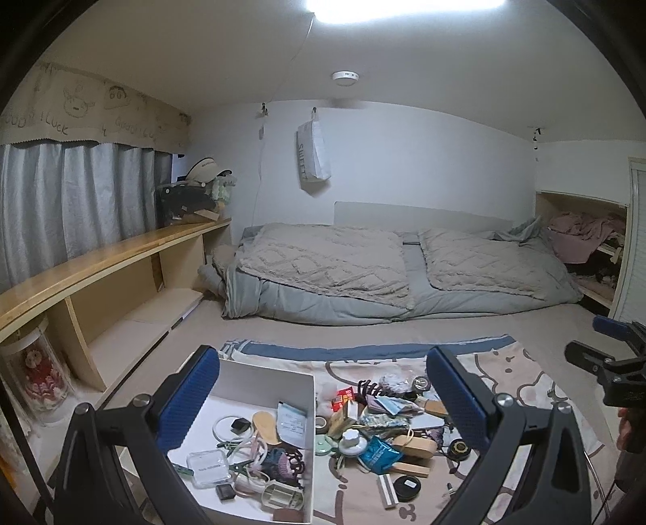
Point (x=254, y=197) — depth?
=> around 124.4cm
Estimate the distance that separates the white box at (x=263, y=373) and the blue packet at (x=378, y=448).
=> around 26.5cm
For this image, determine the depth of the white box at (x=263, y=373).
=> around 46.0cm
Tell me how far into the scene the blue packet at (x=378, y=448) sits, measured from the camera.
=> around 34.6cm
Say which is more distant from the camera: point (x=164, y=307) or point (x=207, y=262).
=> point (x=207, y=262)
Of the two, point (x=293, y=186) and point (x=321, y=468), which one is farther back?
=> point (x=293, y=186)
